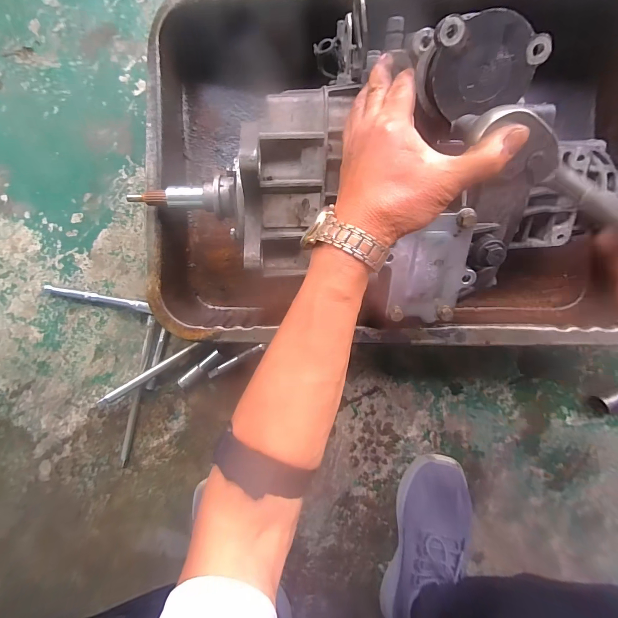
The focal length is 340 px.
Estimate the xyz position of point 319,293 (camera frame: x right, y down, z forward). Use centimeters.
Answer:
(0.6, -1.3, 25.0)

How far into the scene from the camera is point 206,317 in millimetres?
467

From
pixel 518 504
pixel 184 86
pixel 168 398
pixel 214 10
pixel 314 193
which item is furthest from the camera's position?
pixel 518 504

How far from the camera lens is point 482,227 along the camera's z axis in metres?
0.368

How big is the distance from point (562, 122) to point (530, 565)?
658mm

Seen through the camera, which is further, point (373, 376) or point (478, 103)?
point (373, 376)

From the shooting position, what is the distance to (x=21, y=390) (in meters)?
0.521

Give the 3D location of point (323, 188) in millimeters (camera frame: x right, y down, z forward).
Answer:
(12, -121, 330)

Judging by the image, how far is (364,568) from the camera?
0.584 meters

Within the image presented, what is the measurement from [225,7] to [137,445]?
0.639 m

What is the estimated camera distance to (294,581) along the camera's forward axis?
0.578 metres

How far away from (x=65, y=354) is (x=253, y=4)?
57.4 cm

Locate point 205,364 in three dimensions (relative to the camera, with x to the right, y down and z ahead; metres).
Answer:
(-0.162, 0.083, 0.513)

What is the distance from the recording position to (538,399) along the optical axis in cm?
56.7

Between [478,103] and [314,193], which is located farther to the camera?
[314,193]

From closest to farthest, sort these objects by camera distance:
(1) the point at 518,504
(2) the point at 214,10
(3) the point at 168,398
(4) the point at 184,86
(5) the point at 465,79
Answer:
(5) the point at 465,79 < (2) the point at 214,10 < (4) the point at 184,86 < (3) the point at 168,398 < (1) the point at 518,504

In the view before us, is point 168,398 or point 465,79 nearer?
point 465,79

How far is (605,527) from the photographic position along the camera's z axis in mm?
599

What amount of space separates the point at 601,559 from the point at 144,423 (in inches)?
28.43

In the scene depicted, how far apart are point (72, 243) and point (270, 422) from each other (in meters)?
0.468

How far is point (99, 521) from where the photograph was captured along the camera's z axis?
549mm

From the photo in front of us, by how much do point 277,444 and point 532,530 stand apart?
21.75 inches

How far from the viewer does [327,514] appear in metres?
0.564
